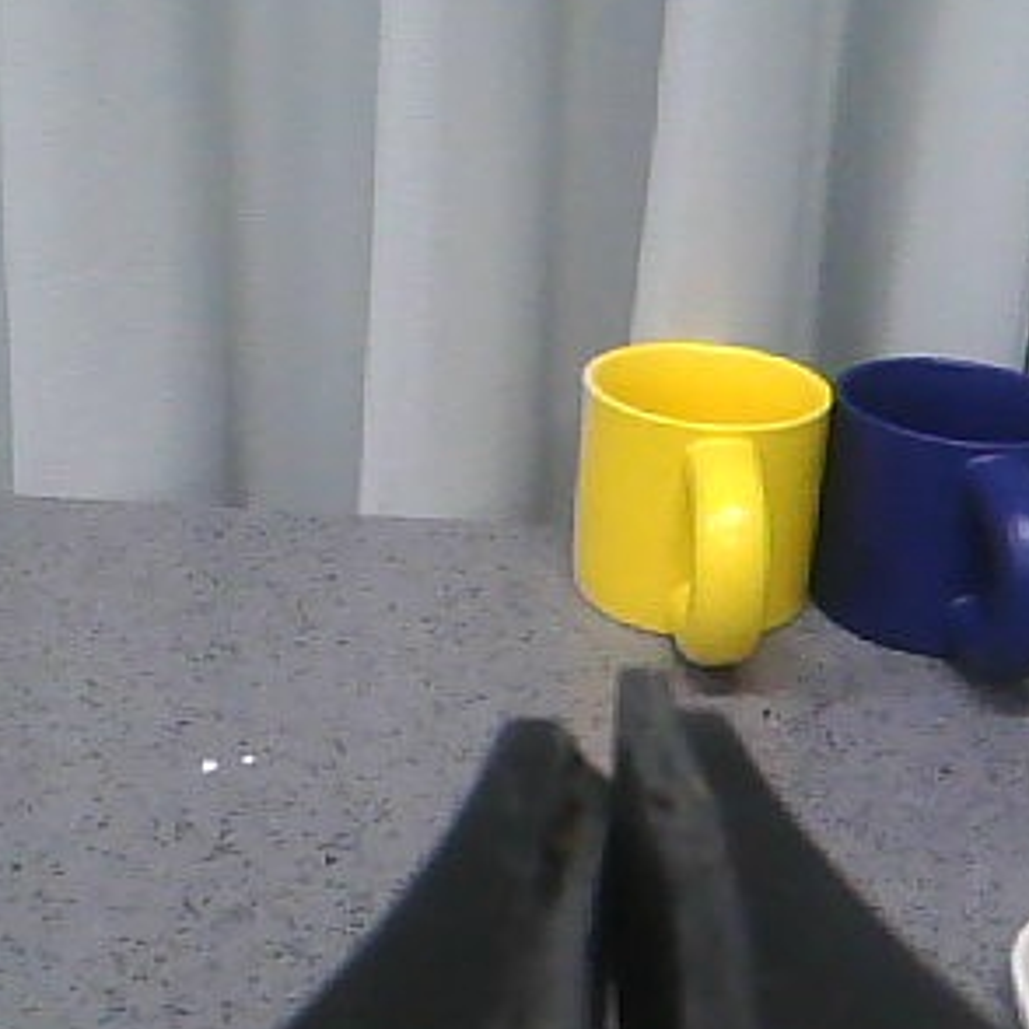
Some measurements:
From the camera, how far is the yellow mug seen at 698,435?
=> Seen from the camera, the yellow mug seen at 698,435 lies at a depth of 22.5 inches.
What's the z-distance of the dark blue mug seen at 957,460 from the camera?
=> As far as I can tell, the dark blue mug seen at 957,460 is 22.4 inches from the camera.
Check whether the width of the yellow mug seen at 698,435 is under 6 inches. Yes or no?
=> yes
